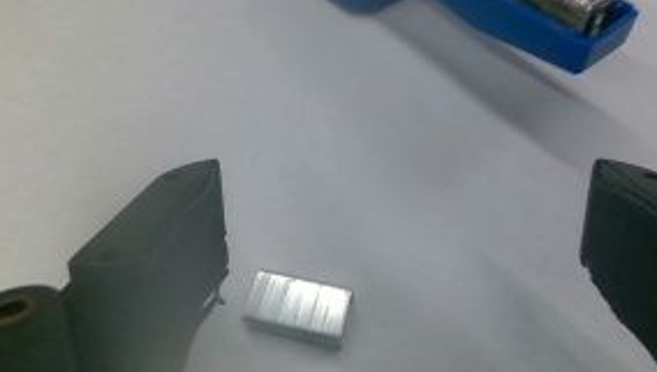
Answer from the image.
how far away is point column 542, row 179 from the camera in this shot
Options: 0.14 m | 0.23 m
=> 0.14 m
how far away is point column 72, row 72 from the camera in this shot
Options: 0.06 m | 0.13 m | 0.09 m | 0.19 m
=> 0.19 m
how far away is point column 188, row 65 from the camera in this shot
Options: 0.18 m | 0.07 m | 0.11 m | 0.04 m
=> 0.18 m
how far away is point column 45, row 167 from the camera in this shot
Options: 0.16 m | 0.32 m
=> 0.16 m
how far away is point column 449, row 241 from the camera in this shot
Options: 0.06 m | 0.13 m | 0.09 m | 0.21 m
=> 0.13 m
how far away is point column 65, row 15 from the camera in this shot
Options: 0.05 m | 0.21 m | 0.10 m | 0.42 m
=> 0.21 m
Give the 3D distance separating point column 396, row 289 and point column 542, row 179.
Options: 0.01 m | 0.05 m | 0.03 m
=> 0.05 m
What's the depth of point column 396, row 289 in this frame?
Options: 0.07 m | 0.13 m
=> 0.13 m
